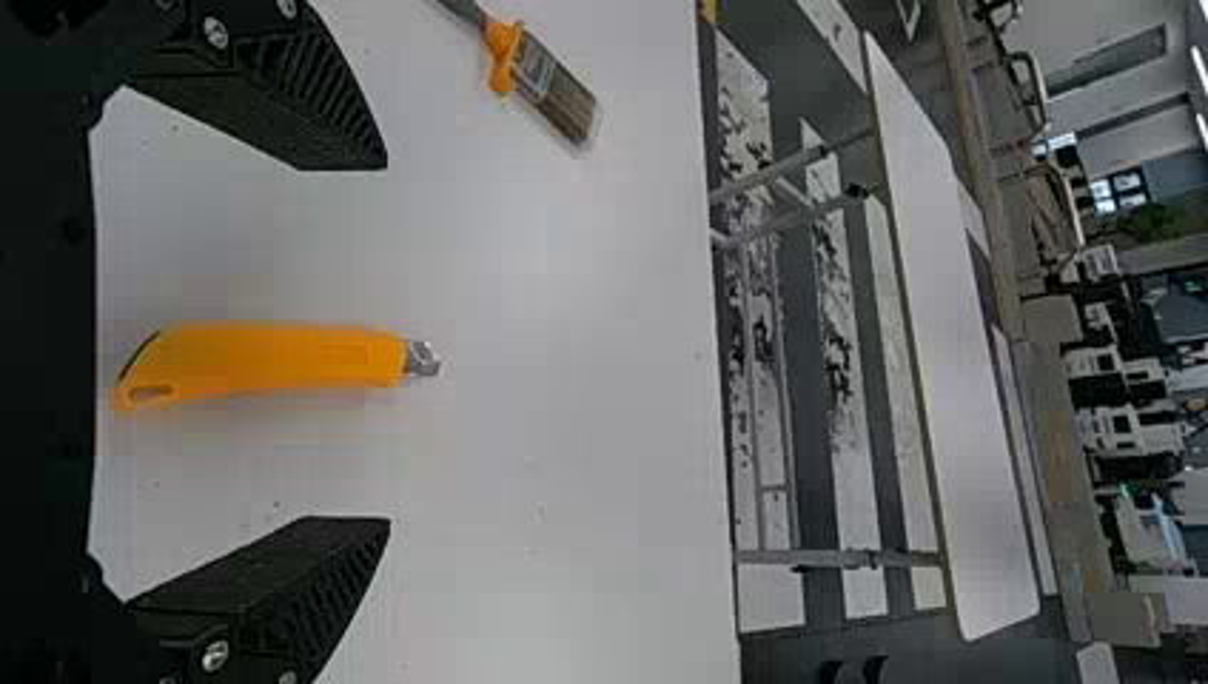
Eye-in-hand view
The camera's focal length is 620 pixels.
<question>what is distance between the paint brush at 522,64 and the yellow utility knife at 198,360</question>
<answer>Approximately 309 millimeters.</answer>
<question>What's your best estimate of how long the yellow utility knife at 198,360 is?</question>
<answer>Approximately 142 millimeters.</answer>
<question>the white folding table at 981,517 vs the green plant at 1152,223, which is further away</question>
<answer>The green plant.</answer>
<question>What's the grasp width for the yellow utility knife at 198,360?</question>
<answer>Approximately 31 millimeters.</answer>
